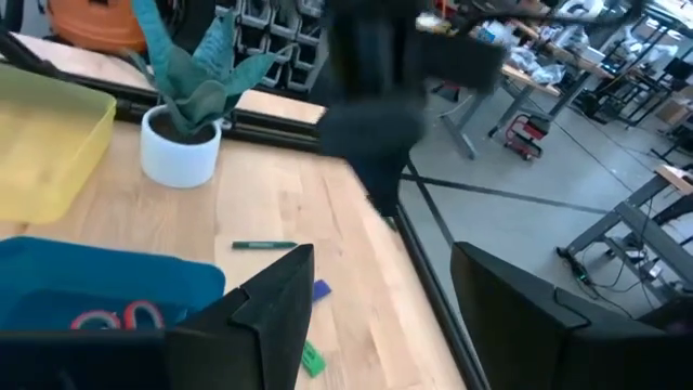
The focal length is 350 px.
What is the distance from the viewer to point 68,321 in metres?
0.321

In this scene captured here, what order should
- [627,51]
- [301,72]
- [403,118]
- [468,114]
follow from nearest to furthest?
[403,118], [301,72], [468,114], [627,51]

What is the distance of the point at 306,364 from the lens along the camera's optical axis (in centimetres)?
37.9

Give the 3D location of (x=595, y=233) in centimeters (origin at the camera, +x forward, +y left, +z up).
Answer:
(238.0, -167.8, -24.8)

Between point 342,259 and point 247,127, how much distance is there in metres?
0.294

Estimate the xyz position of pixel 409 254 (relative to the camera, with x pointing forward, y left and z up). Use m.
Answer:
(0.572, -0.098, -0.092)

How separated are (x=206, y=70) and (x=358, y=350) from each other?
1.272 ft

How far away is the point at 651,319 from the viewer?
1961 mm

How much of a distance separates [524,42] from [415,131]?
3.507m

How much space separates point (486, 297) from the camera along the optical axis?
8.4 cm

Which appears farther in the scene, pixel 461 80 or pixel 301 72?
pixel 301 72

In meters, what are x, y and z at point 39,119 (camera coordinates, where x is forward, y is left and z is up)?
(0.464, 0.412, 0.103)

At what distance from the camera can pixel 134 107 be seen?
1.777 feet

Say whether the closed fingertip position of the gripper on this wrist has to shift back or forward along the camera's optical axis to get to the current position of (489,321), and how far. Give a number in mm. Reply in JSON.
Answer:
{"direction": "back", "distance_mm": 26}

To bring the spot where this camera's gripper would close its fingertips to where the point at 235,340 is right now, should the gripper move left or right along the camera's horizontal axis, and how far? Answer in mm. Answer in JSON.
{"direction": "left", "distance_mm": 27}

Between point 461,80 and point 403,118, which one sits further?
point 461,80

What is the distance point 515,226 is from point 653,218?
2.823 ft

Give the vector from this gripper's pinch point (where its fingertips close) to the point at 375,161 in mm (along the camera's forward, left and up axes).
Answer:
(132, -7, 42)

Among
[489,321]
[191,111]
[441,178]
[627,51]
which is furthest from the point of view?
[627,51]

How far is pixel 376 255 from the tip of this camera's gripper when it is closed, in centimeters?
44.3

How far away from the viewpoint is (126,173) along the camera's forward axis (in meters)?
0.466

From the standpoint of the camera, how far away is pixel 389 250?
0.565 m

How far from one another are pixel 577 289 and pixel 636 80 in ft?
13.216

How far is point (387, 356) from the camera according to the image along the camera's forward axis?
0.429 meters

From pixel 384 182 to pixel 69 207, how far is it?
1.245 feet

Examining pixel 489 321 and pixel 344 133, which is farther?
pixel 344 133

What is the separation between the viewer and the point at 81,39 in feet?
5.960
